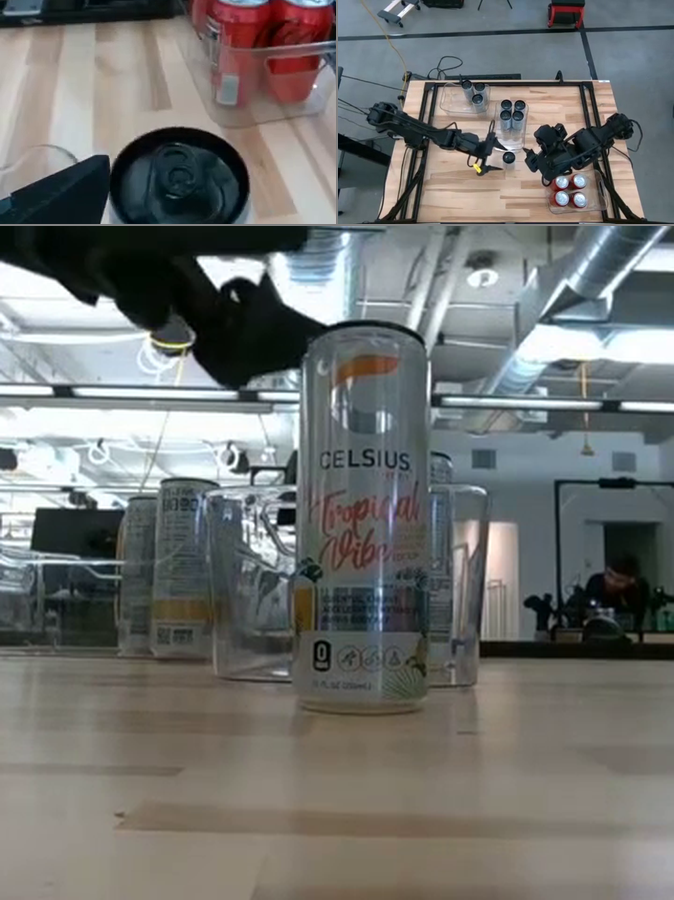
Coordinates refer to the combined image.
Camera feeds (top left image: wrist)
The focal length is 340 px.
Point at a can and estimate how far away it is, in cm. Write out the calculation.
Location: (178, 201)
Edge pixels: (110, 213), (249, 213)
Span in pixels = 249 - 110 = 139 px
Real span ≈ 5.3 cm
Distance from the camera = focal length × real span / span in pixels = 340 × 5.3 / 139 = 13.0 cm
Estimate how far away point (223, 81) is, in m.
0.35
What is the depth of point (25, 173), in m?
0.32
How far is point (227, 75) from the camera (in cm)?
34.5
